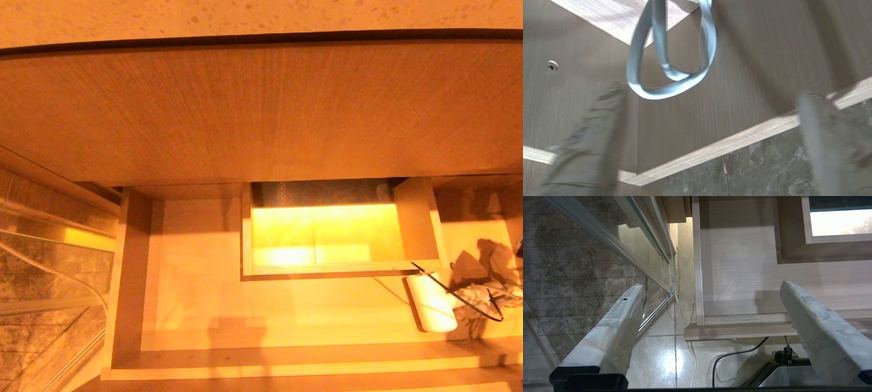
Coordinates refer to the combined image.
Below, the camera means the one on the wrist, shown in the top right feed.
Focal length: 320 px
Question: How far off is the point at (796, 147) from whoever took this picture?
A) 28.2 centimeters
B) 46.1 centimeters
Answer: A

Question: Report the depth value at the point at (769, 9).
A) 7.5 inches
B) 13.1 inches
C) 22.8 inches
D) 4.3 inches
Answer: A

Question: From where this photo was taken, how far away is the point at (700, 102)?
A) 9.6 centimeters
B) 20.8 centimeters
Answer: B

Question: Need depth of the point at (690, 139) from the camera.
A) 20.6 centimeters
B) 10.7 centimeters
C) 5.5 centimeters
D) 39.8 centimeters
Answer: A

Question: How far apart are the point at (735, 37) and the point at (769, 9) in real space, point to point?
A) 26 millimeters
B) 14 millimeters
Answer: A

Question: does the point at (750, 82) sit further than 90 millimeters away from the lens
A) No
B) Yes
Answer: B

